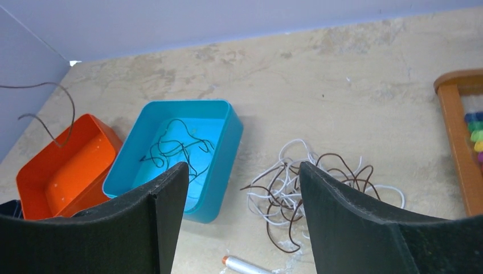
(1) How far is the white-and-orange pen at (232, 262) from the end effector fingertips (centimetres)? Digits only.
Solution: 21.8
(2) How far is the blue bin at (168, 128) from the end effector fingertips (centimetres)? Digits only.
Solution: 37.2
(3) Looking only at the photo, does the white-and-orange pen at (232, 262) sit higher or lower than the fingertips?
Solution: lower
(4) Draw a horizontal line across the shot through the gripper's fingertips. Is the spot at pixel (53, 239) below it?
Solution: yes
